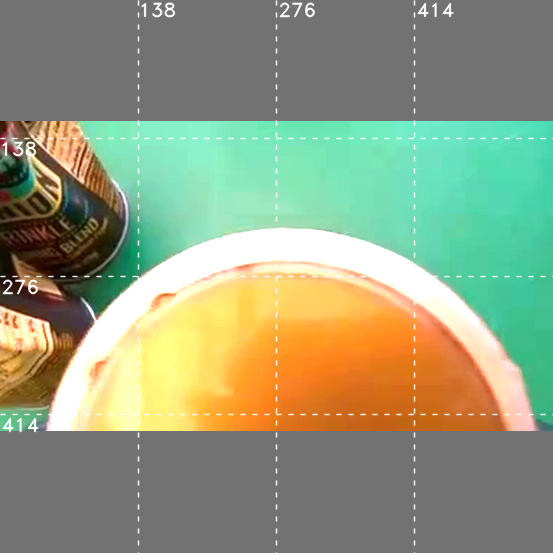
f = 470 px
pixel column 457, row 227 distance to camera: 7 in.
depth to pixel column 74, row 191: 6 in.
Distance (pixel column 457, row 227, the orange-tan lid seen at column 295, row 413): 6 in.
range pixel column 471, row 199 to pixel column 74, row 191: 6 in.
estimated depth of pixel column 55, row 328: 5 in.
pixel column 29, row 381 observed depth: 5 in.
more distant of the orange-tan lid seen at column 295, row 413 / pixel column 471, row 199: Pixel column 471, row 199.
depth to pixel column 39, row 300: 5 in.
